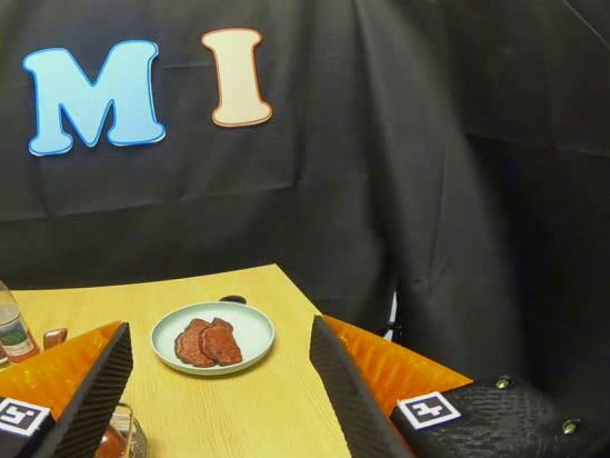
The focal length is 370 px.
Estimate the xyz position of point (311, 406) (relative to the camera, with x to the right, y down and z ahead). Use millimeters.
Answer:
(23, 254, 405)

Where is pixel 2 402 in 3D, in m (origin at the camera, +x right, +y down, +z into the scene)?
(-0.070, 0.057, 0.057)

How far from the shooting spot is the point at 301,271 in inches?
39.04

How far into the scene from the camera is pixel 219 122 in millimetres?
845

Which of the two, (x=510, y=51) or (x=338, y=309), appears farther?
(x=338, y=309)

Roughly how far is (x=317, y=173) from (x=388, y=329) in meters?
0.53

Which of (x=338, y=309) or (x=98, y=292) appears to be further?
(x=338, y=309)

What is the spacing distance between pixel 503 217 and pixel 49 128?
41.61 inches

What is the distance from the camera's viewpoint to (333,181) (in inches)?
37.29

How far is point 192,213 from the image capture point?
0.87 meters

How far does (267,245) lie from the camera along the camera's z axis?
973 millimetres

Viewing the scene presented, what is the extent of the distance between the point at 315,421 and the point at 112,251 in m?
0.69

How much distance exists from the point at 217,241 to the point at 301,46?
25.54 inches

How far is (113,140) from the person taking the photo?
0.74 meters

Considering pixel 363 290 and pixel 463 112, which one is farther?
pixel 363 290

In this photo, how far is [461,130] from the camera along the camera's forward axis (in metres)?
0.73

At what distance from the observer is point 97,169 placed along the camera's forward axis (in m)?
0.74
